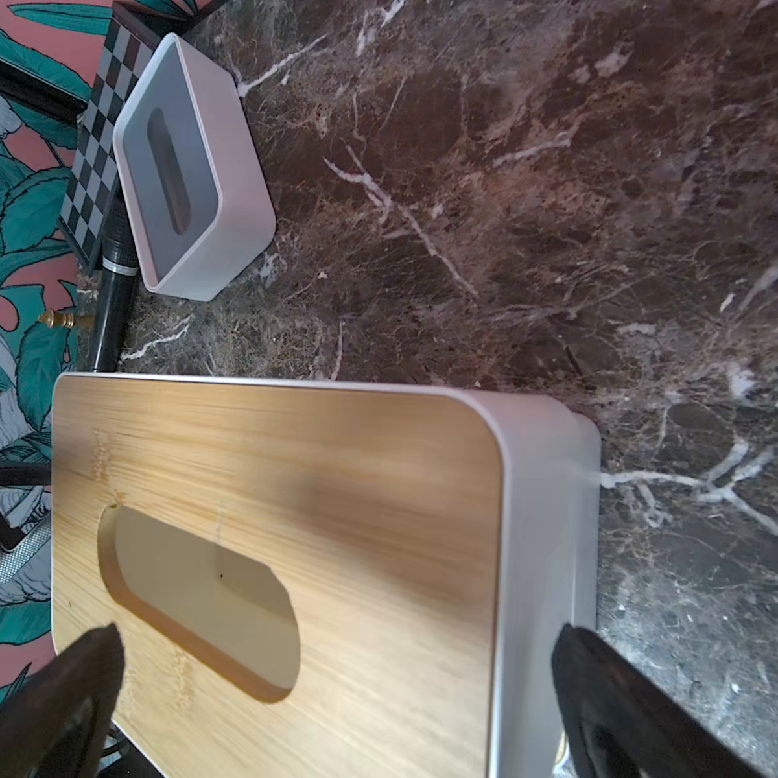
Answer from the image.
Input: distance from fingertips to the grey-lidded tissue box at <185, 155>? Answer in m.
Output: About 0.390 meters.
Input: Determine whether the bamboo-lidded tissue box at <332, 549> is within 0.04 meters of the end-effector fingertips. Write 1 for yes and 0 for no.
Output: 1
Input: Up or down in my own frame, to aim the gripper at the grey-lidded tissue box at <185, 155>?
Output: Up.
